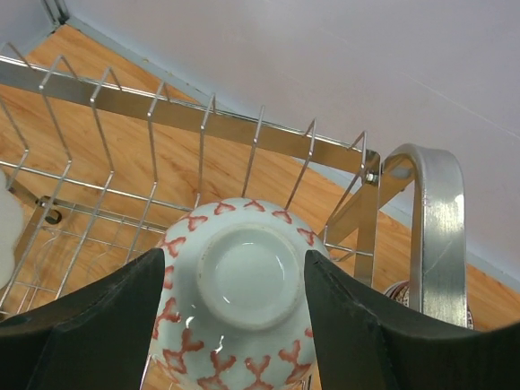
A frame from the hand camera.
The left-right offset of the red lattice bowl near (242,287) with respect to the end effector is 0.4 centimeters to the right.
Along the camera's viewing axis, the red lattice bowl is 15.3 centimeters out.
